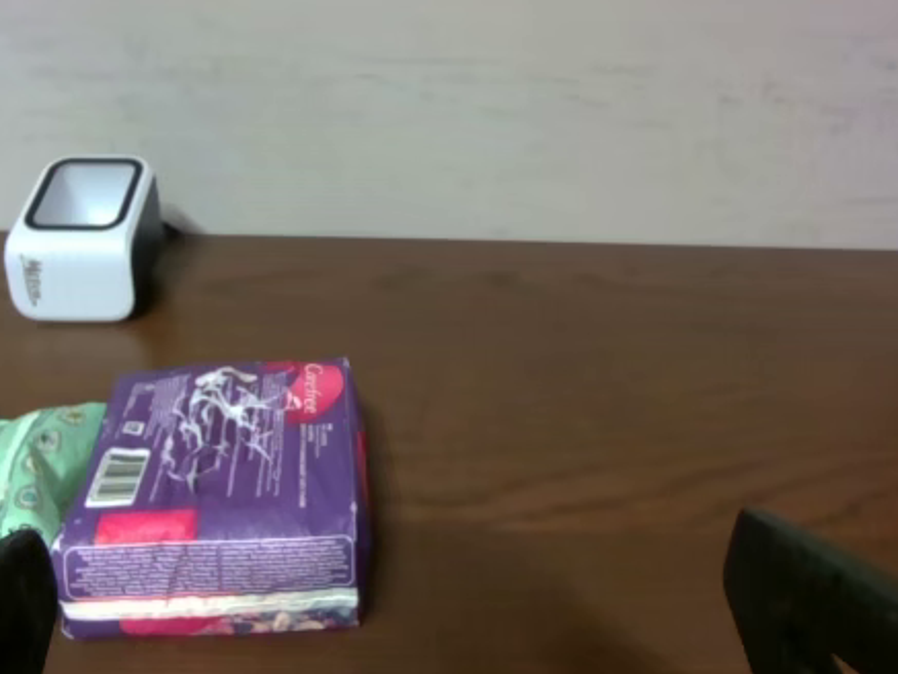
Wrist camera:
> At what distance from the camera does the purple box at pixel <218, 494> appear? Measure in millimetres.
Approximately 257mm.
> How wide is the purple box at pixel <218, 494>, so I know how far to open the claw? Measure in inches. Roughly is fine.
Approximately 4in.
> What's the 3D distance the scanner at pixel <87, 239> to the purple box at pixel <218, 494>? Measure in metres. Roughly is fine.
Approximately 0.27m.
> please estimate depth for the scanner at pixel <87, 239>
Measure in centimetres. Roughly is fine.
Approximately 45cm.
